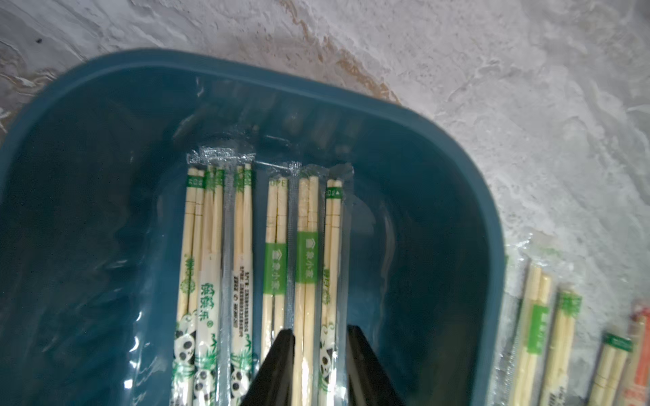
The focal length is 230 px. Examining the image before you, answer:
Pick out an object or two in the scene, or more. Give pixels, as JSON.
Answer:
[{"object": "dark teal storage box", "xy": [351, 97]}]

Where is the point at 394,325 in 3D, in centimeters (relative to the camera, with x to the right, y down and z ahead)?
(4.2, 6.2, 12.8)

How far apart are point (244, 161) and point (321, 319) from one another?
0.093 metres

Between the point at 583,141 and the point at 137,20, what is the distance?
277 mm

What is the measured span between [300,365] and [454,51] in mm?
194

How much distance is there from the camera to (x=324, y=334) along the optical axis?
0.412 feet

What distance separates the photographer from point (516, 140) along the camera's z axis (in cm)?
13.9

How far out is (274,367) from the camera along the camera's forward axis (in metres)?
0.070

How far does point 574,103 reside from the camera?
0.141m

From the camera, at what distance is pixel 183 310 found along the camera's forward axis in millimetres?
126

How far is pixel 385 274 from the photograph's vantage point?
13.3 cm

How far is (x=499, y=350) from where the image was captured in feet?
0.450

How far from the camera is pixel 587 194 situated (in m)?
0.141

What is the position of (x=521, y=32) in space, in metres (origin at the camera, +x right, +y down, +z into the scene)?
(0.125, -0.101, 0.140)

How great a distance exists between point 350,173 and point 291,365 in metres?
0.090
